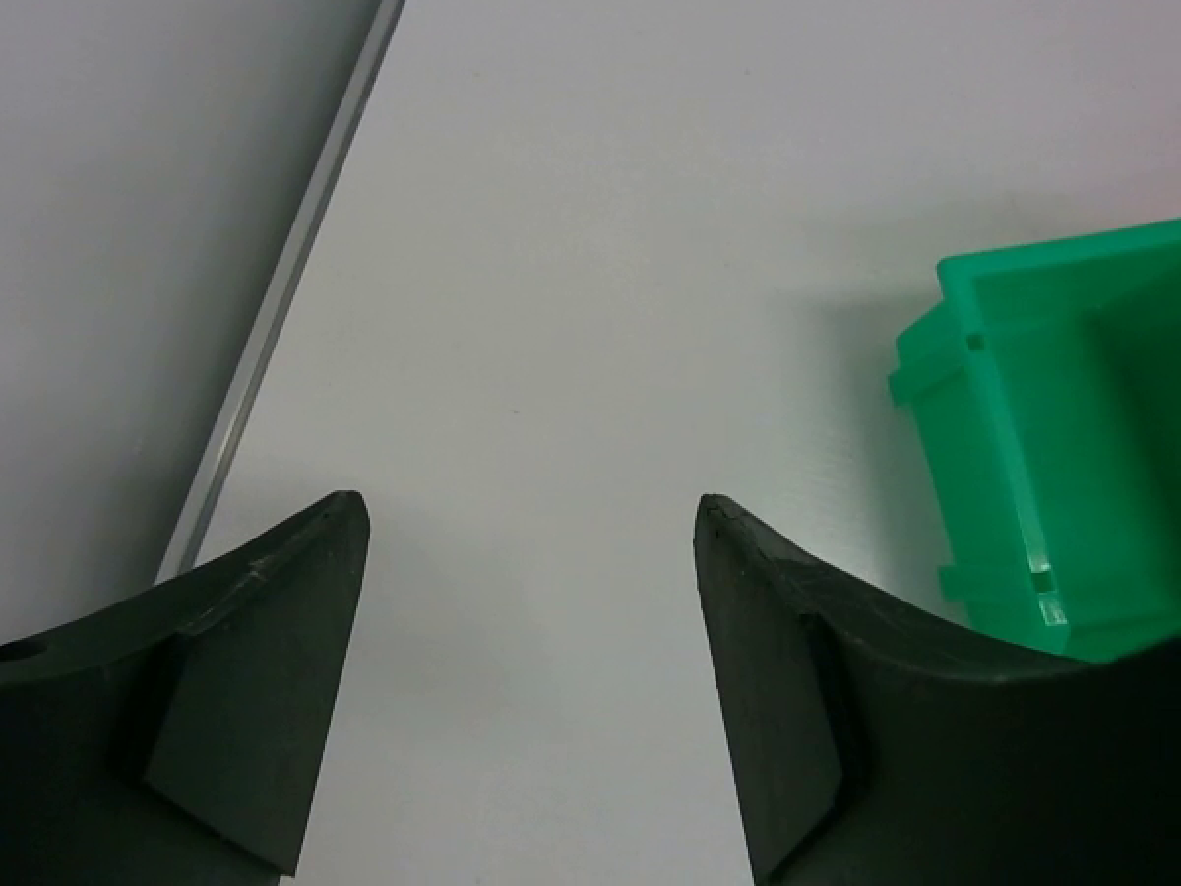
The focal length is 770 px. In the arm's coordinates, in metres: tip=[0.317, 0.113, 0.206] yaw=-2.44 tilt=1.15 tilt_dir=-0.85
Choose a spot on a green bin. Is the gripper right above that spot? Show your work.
Green bin: pixel (1038, 379)
Spot straight below the gripper: (573, 578)
Offset right in the picture ≈ 0.218 m
Offset up in the picture ≈ 0.088 m
Picture right, in the arm's axes = (cos(yaw), sin(yaw)) = (cos(-2.44), sin(-2.44)) = (-0.764, -0.645)
Picture up, in the arm's axes = (-sin(yaw), cos(yaw)) = (0.645, -0.764)
Move = offset right × picture right + offset up × picture up = 0.218 × (-0.764, -0.645) + 0.088 × (0.645, -0.764) = (-0.110, -0.208) m
New position = tip + move = (0.317, 0.113) + (-0.110, -0.208) = (0.207, -0.095) m
Length of the move = √((-0.110)² + (-0.208)²) = 0.235 m
Lined up (within 0.02 m)? 0.235 ≥ 0.02, so no
